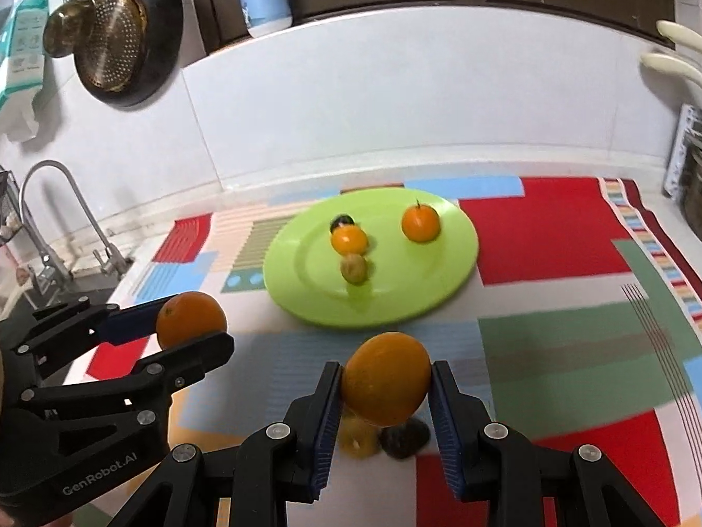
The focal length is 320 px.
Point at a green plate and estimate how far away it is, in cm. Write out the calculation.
Pixel: (411, 276)
Edge pixels: (263, 275), (477, 239)
Apparent span = √((477 - 263)² + (275 - 239)²) = 217 px
Real span ≈ 21.1 cm
Distance = focal length × real span / apparent span = 320 × 21.1 / 217 = 31.1 cm
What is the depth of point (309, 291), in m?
0.29
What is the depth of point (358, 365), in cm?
10.2
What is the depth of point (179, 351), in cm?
11.2
